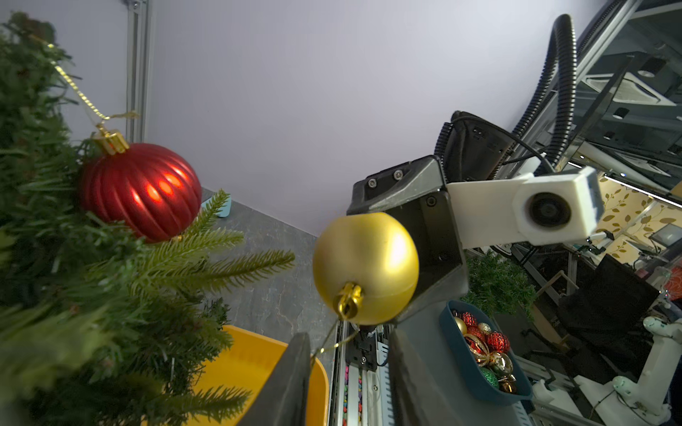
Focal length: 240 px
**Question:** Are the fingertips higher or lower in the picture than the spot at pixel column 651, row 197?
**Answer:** Lower.

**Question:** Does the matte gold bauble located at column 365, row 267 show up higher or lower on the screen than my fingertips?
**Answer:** Higher.

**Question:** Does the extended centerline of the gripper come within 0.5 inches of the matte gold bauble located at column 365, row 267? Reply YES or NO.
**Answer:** NO.

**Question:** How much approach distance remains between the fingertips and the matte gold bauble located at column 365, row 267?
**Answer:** Approximately 1.7 centimeters.

